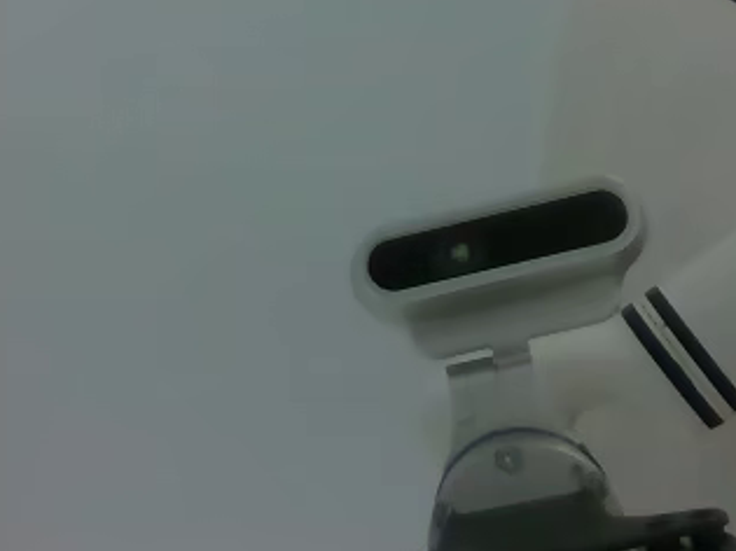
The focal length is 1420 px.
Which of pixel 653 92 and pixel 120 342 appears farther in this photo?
pixel 653 92

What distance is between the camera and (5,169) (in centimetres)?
88.5

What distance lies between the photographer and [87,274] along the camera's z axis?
0.877m

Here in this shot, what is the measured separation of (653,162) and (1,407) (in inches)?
37.77

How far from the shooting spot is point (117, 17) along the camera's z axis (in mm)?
880

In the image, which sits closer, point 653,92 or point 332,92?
point 332,92

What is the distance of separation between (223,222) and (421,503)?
0.205m

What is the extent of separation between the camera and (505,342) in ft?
1.719

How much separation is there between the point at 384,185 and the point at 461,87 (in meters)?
0.075

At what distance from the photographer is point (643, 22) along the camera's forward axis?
5.395ft

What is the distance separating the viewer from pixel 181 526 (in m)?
0.865

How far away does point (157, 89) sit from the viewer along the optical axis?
0.876m

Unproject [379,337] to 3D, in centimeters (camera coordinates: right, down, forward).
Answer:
(0.7, 3.7, 85.4)

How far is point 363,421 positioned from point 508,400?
1.104 feet

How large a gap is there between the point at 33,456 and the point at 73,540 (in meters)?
0.057

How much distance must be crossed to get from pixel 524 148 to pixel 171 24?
232 millimetres

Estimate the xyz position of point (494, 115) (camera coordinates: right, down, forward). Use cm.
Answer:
(7.5, -9.6, 84.9)

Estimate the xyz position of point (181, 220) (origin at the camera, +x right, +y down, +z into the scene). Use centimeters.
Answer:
(-11.5, -3.4, 87.1)

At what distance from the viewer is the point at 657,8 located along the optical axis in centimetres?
164.5

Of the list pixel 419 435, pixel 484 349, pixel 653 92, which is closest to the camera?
pixel 484 349

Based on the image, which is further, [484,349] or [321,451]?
[321,451]

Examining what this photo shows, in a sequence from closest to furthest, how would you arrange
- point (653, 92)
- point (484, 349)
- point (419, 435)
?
point (484, 349)
point (419, 435)
point (653, 92)

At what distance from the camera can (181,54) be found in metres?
0.875
